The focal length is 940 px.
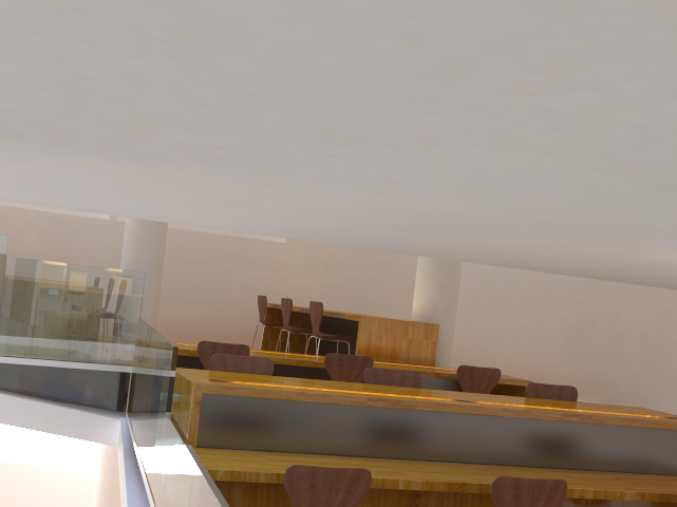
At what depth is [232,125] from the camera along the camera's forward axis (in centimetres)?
99

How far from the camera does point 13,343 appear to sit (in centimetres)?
713

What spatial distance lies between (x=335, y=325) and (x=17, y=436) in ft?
12.9

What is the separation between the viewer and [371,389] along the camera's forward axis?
529cm

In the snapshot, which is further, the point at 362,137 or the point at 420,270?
the point at 420,270

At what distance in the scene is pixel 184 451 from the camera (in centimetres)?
360

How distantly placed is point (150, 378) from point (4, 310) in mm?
2119

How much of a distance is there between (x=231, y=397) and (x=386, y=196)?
10.7ft

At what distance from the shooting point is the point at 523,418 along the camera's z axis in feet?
16.8

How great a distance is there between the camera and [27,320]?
7178mm

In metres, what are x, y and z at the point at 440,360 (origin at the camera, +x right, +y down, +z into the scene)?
(0.97, 1.02, 8.92)

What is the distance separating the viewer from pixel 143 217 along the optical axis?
2508 millimetres

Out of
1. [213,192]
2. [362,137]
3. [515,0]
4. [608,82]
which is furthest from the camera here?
[213,192]

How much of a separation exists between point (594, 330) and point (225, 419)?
560 centimetres

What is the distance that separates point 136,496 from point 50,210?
20.1 feet

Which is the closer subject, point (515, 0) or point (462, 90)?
point (515, 0)

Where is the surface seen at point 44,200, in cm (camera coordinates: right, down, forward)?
(-72, -13, 229)

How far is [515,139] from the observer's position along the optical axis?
91 cm

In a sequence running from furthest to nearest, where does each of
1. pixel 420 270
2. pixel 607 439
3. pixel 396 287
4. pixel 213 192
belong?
pixel 396 287 > pixel 420 270 > pixel 607 439 > pixel 213 192

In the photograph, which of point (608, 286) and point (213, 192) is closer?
point (213, 192)

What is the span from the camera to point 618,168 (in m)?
1.00

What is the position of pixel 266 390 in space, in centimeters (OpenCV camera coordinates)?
(-36, 68, 464)

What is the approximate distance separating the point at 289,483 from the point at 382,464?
0.91 metres
